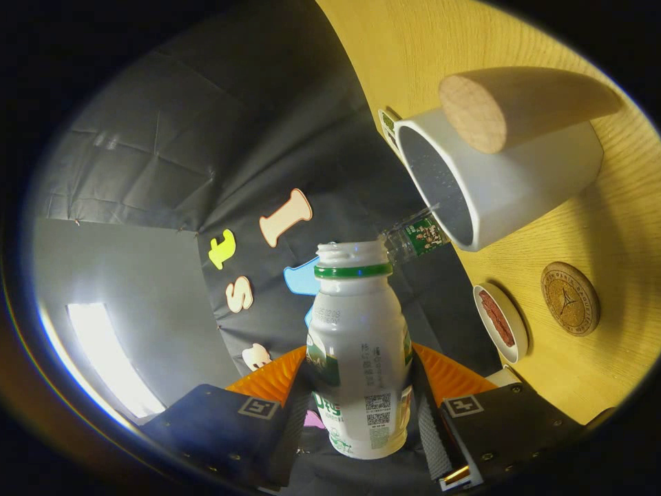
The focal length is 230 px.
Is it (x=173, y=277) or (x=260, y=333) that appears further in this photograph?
(x=173, y=277)

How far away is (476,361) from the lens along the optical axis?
0.52m

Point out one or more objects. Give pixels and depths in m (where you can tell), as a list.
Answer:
- open bottle (359, 344): 0.090 m
- cup (503, 186)

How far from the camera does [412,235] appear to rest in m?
0.33

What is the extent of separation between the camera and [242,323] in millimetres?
1035

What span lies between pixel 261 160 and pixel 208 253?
69.1cm

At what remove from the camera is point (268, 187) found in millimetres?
971

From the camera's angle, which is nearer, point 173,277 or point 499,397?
point 499,397

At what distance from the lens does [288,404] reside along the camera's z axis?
71 millimetres

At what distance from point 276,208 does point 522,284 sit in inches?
37.15

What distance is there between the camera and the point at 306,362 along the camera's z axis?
0.365ft

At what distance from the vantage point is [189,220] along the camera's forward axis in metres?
1.16

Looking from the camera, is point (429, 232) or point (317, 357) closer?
point (317, 357)

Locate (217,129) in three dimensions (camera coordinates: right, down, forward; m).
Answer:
(-0.504, -0.574, 0.745)

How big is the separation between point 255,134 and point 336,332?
3.277 ft

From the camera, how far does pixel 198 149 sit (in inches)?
31.66

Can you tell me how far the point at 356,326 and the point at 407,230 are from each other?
269 millimetres

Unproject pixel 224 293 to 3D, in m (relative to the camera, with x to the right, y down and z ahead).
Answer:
(-0.585, 0.273, 1.116)
